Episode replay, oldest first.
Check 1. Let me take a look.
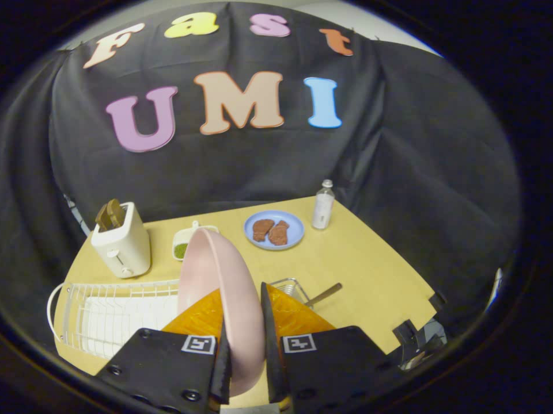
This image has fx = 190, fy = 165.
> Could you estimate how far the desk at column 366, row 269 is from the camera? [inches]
20.4 inches
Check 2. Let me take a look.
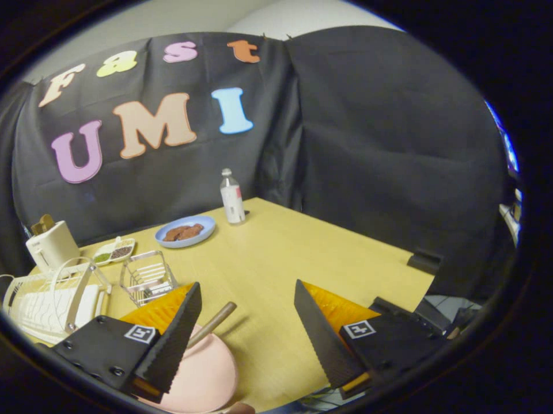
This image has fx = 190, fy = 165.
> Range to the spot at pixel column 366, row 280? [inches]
12.0 inches
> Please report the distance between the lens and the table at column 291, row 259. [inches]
15.8 inches
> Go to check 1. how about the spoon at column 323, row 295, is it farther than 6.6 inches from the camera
yep
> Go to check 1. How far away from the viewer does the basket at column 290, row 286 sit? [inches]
14.7 inches
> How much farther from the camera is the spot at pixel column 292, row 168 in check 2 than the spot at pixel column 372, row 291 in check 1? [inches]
24.7 inches
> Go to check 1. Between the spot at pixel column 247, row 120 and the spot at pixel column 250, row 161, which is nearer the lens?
the spot at pixel column 247, row 120
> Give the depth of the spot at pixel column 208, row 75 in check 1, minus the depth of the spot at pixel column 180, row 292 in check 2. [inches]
16.9 inches
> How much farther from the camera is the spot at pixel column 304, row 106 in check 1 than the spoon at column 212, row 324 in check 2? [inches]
23.0 inches
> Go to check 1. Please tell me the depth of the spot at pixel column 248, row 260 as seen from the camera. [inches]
20.9 inches
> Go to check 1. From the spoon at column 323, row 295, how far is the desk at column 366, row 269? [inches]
12.3 inches
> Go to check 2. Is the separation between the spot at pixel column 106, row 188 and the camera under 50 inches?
yep
